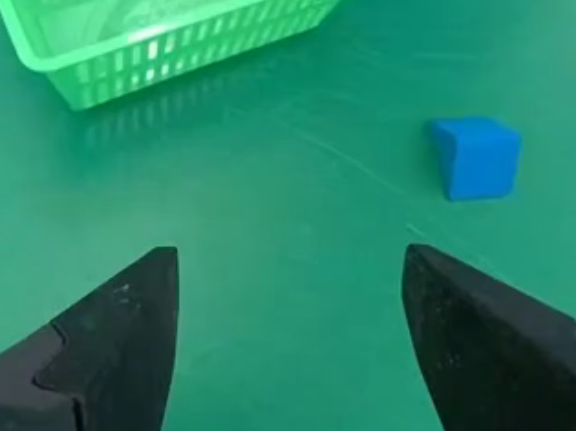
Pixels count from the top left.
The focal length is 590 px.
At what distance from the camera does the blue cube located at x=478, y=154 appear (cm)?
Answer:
approximately 26 centimeters
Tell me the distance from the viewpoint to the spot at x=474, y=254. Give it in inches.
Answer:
approximately 10 inches
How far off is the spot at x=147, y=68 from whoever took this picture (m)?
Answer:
approximately 0.23 meters
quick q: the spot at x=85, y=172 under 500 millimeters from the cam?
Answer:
yes
